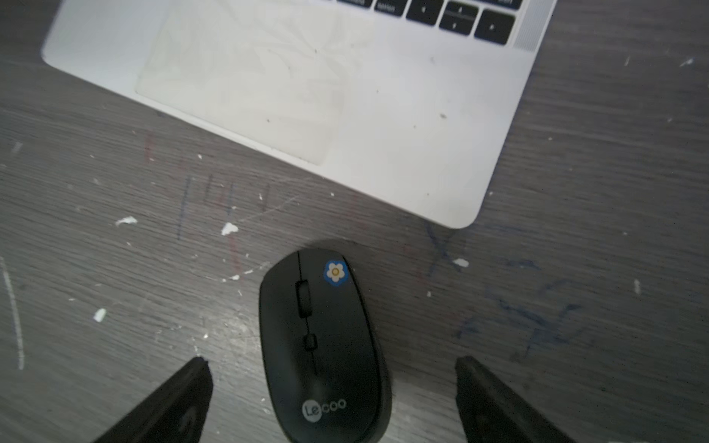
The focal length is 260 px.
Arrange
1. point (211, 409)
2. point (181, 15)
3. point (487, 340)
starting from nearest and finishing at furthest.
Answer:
point (211, 409), point (487, 340), point (181, 15)

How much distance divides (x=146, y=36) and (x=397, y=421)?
0.894 feet

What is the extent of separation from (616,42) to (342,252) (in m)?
0.180

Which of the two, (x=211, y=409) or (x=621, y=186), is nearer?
(x=211, y=409)

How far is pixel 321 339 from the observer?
4.74 inches

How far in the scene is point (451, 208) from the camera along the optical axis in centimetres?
13.8

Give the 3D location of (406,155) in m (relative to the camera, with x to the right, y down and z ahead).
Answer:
(0.028, -0.034, 0.143)

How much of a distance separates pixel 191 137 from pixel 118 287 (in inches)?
4.11

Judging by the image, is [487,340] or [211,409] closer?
[211,409]

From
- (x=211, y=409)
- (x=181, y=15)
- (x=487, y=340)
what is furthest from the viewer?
(x=181, y=15)

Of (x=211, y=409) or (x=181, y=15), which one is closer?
(x=211, y=409)

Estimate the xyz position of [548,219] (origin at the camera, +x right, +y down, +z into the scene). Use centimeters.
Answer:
(10.1, -0.1, 14.2)

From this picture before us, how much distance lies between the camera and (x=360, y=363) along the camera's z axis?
0.389 ft

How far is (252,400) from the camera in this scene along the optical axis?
145 mm

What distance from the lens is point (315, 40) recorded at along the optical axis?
6.01 inches

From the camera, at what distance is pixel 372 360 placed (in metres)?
0.119

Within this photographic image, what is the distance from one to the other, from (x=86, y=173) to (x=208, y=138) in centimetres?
9.4

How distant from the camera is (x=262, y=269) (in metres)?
0.150

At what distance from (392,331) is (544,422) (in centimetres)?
8.3

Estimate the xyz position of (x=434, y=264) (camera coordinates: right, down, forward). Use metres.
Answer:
(0.044, 0.022, 0.144)

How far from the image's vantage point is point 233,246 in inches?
6.01

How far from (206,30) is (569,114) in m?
0.220

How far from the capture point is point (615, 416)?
5.23 inches
